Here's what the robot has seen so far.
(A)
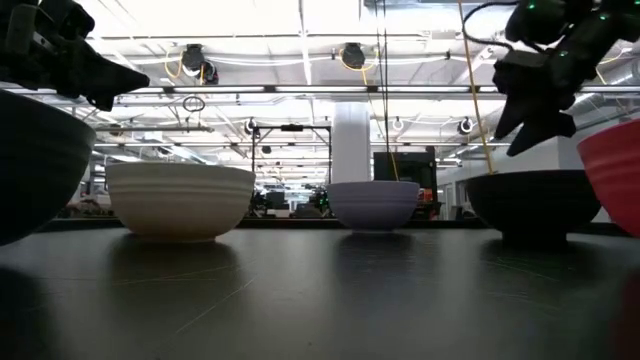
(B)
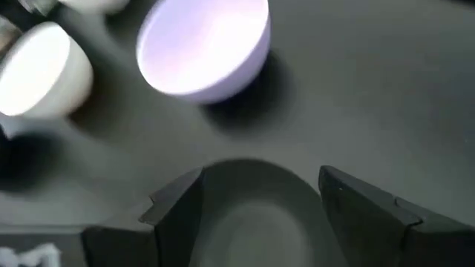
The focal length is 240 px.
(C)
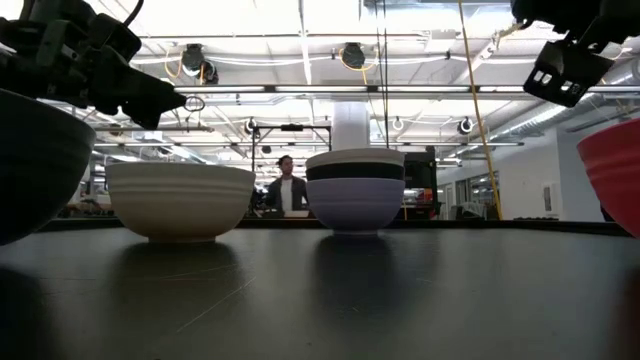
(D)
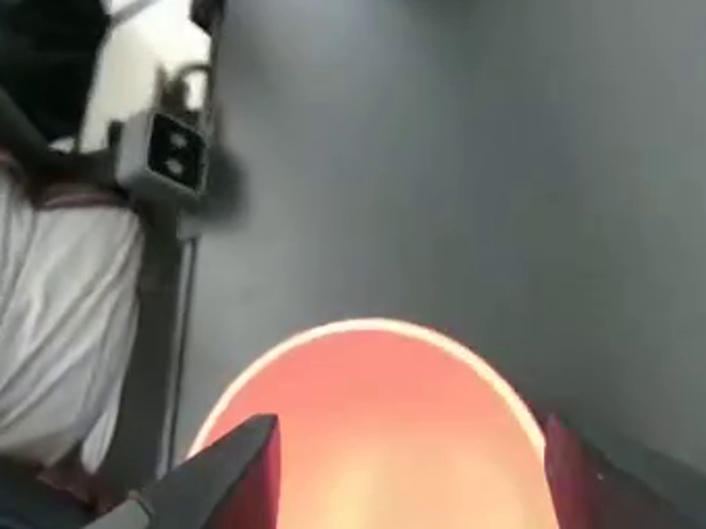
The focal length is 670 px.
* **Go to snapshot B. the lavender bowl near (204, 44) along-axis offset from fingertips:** 9.2 in.
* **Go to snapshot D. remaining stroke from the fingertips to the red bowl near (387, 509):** 4.7 in.
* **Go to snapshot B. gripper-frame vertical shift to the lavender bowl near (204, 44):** Up 2.2 in.
